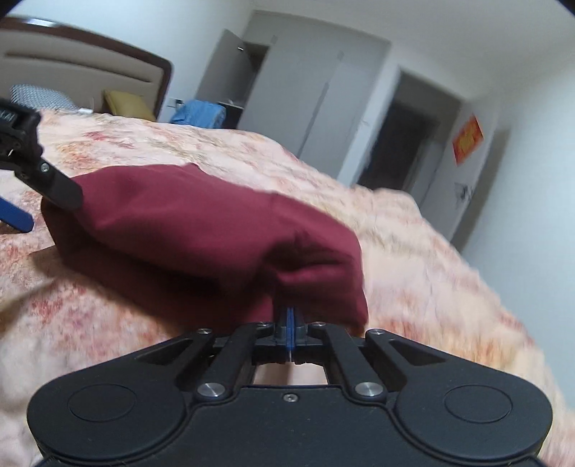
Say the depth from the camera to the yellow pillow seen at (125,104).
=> 1.40 meters.
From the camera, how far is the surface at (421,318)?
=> 0.28 meters.
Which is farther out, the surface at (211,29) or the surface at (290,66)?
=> The surface at (290,66).
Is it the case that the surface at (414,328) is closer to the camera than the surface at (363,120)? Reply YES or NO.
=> YES.
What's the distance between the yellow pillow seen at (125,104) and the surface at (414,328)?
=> 2.03 meters.
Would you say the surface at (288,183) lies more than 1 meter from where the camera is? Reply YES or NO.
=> NO.
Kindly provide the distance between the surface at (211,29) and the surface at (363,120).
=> 2.03 meters.
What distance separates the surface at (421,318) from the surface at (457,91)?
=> 3.26 meters.
